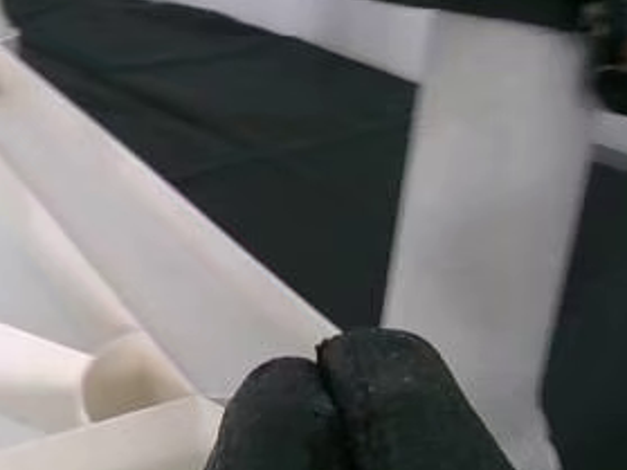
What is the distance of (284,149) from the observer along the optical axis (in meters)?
0.49

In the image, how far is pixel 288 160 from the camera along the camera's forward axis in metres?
0.47

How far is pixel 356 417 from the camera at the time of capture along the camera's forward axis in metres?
0.08

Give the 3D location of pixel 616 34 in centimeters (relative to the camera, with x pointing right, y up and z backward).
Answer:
(4.7, 3.1, -14.7)

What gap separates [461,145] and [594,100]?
0.94 inches

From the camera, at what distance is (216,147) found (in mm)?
484

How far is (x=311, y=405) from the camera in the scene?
7.9 centimetres

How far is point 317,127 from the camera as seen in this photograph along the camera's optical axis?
0.53m

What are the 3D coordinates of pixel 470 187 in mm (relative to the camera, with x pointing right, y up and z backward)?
(29, 9, -176)

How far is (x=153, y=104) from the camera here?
554 mm

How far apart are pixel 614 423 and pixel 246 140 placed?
0.27 meters

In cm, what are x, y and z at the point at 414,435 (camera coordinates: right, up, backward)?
(0.8, -1.6, -7.3)

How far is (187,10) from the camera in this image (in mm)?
816

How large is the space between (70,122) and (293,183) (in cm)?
10.7

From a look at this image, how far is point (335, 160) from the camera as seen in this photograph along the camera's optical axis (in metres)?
0.48
